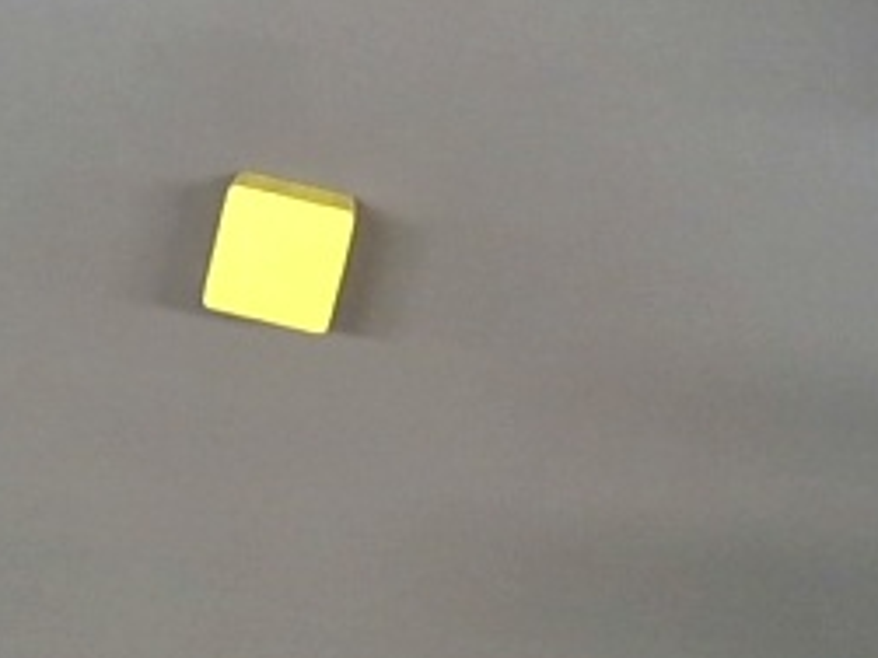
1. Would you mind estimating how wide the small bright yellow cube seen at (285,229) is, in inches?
1.9 in
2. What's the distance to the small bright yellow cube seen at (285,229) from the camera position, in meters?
0.517 m
